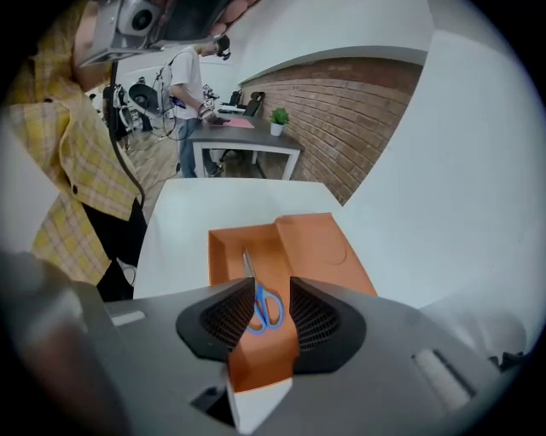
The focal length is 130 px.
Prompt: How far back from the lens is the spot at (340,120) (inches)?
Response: 23.1 inches

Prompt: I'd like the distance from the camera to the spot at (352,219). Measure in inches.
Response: 16.7 inches

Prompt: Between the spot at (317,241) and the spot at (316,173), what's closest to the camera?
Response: The spot at (317,241)

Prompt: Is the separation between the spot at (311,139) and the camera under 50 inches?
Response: Yes

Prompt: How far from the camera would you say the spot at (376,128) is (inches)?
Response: 16.5 inches

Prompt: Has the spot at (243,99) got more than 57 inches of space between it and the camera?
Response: Yes

